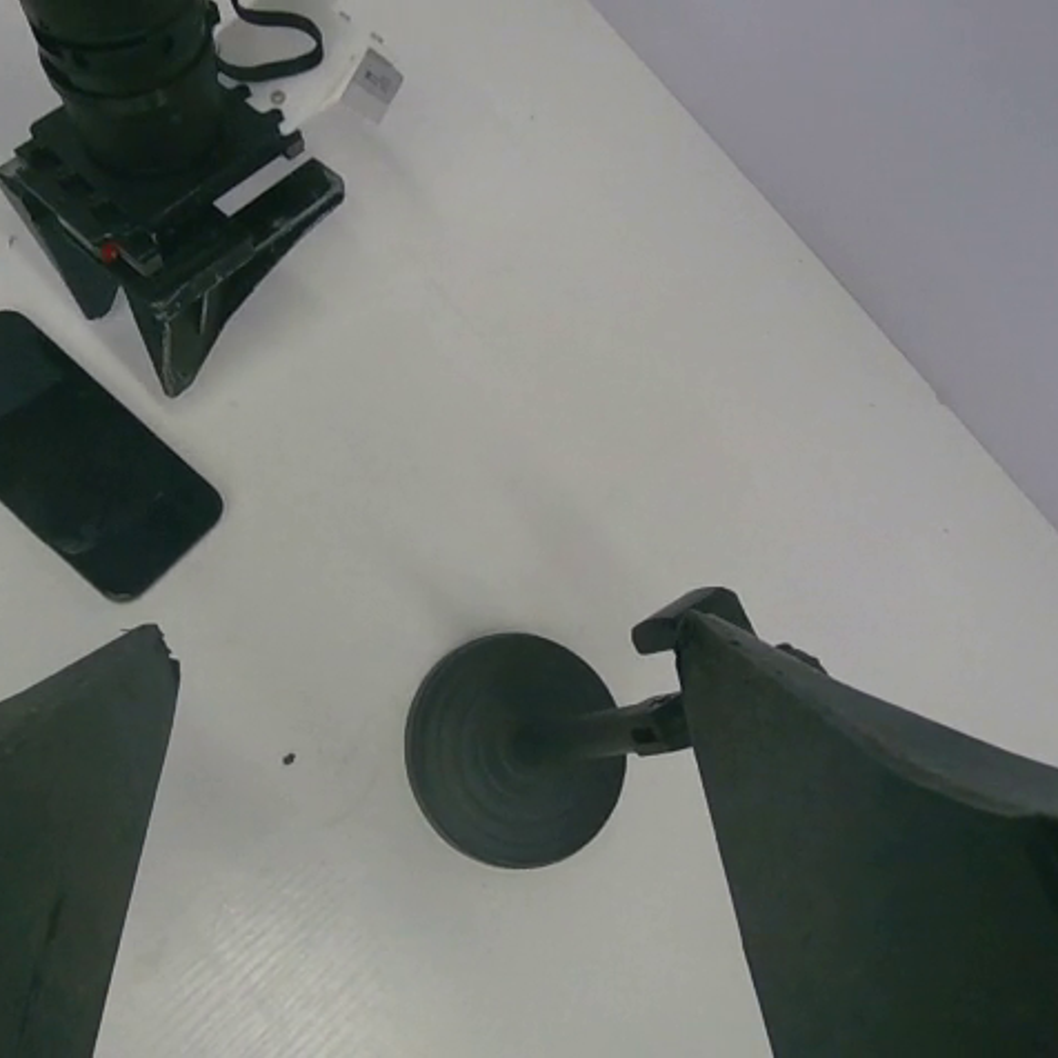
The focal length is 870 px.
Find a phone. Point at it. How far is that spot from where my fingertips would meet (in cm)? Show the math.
Where the fingertips would meet: at (425, 639), depth ~ 14.9 cm
Phone: at (3, 401), depth ~ 39.7 cm
Forward = object depth - fingertip depth = 39.7 - 14.9 = 24.8 cm
Right of the fingertips ~ -19.7 cm
Down from the fingertips ~ -8.0 cm
Straight-line distance = sqrt(forward**2 + right**2 + down**2) = sqrt(24.8**2 + (-19.7)**2 + (-8.0)**2) = 32.7 cm
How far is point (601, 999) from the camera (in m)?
0.405
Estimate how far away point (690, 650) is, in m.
0.144
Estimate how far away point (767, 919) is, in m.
0.112
